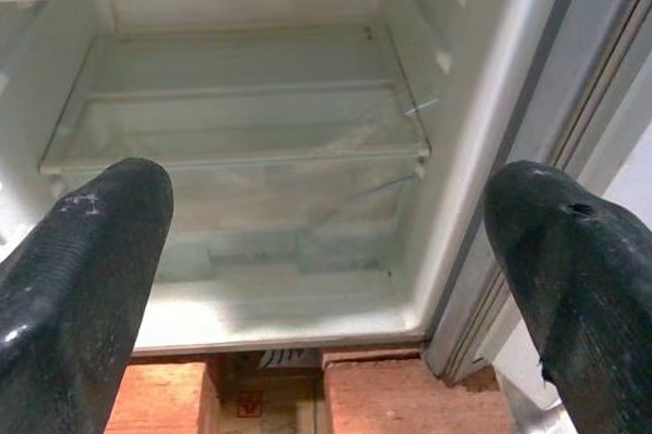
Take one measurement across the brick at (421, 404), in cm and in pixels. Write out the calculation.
Actual size ~ 20.9 cm
Edge pixels: (328, 409), (504, 401)
Size in the image = sqrt((504 - 328)**2 + (409 - 401)**2) = 176 px
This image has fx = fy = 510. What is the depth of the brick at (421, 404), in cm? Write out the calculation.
Distance from the camera = focal length * actual size / size in the image = 510 * 20.9 / 176 = 60.6 cm
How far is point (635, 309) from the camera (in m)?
0.06
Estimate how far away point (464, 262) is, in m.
0.46
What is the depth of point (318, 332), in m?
0.60
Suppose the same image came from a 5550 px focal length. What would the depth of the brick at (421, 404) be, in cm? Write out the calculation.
Distance from the camera = focal length * actual size / size in the image = 5550 * 20.9 / 176 = 659.1 cm
